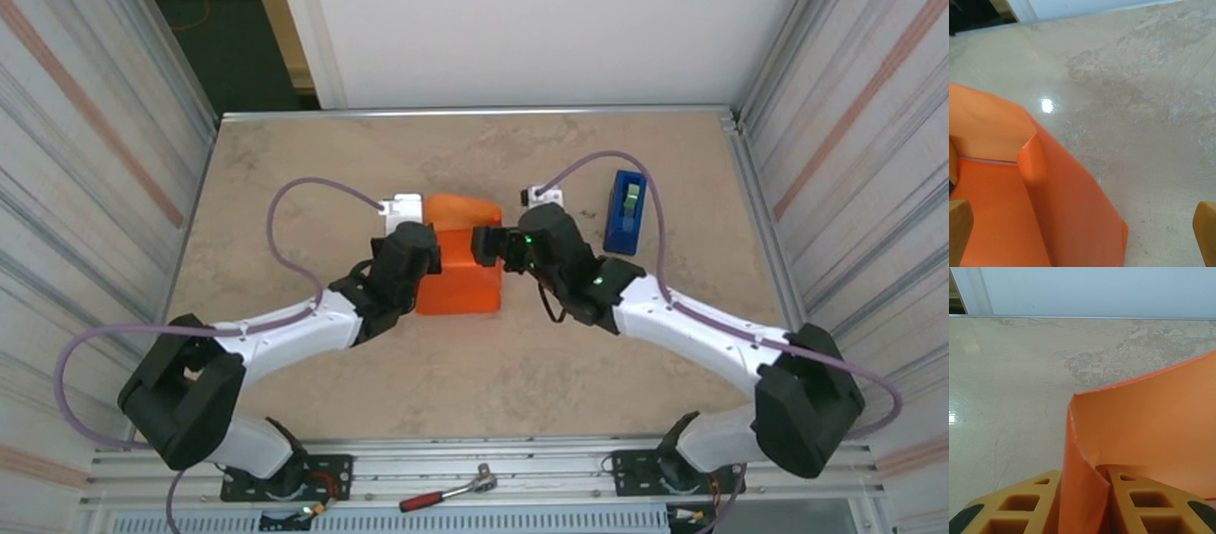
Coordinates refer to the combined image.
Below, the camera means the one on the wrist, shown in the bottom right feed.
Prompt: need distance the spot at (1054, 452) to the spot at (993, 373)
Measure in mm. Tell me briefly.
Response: The spot at (993, 373) lies at a distance from the spot at (1054, 452) of about 172 mm.

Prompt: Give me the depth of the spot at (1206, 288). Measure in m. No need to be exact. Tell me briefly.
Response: From where the picture was taken, the spot at (1206, 288) is about 0.49 m away.

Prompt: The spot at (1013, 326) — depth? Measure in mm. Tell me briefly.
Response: In this image, the depth of the spot at (1013, 326) is roughly 432 mm.

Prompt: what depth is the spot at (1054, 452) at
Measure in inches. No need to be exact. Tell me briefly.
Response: In this image, the depth of the spot at (1054, 452) is roughly 10 in.

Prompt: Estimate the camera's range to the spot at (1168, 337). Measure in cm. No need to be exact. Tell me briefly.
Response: Relative to the camera, the spot at (1168, 337) sits at a depth of 43 cm.

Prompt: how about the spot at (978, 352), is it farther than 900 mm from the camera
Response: No

